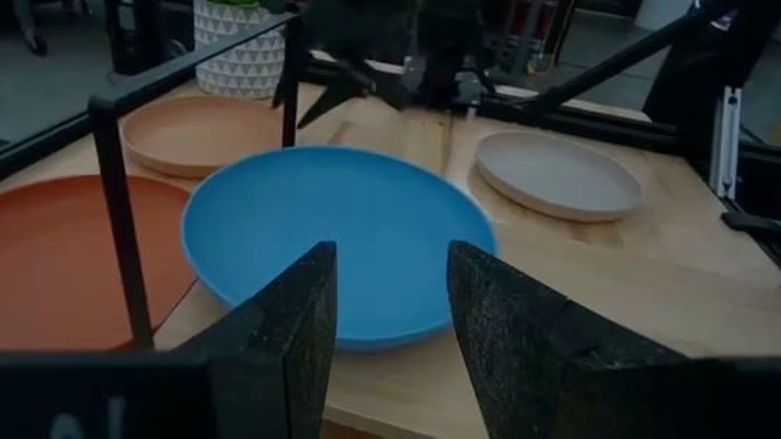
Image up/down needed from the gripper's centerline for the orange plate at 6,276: Down.
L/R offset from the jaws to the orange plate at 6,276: 231 millimetres to the left.
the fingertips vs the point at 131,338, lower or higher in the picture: Higher.
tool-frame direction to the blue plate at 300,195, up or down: Down.
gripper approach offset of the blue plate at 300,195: 214 millimetres.
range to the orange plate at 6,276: 289 millimetres.
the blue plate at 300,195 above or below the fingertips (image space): Above.
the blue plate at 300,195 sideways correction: 51 millimetres to the left.
